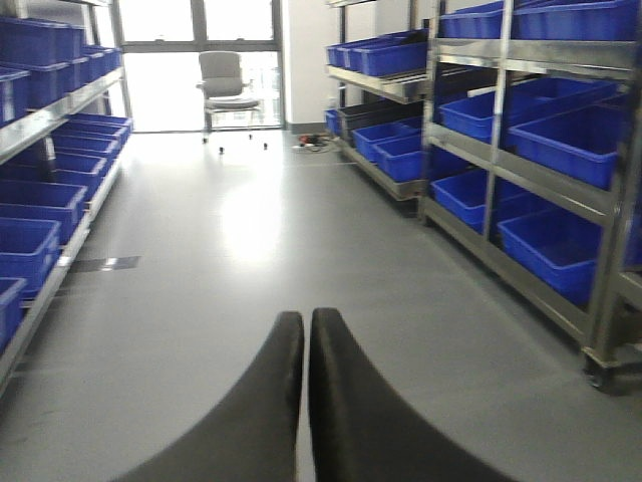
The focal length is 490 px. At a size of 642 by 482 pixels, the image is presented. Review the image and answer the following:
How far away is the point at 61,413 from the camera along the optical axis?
1459mm

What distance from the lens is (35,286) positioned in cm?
163.1

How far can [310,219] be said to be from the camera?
2.942 meters

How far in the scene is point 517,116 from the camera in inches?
71.01

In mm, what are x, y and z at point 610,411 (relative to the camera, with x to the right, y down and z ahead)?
(841, 540, 1399)

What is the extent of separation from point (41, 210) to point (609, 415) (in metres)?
2.077

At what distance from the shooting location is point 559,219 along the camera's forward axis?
1.893m

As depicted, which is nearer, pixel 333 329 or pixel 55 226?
pixel 333 329

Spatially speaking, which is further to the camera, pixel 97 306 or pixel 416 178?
pixel 416 178

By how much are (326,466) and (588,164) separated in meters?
1.505

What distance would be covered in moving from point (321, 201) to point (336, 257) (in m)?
0.848

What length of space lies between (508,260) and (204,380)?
1187 millimetres

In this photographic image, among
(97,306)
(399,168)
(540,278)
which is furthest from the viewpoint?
(399,168)

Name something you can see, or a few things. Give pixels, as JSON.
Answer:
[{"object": "office chair", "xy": [228, 84]}]

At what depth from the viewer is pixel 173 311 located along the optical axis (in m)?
1.979

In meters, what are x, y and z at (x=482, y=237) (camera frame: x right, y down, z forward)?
(0.754, 0.082, 2.185)

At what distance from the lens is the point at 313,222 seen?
288.7 centimetres

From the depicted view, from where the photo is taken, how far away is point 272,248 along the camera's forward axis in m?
2.555
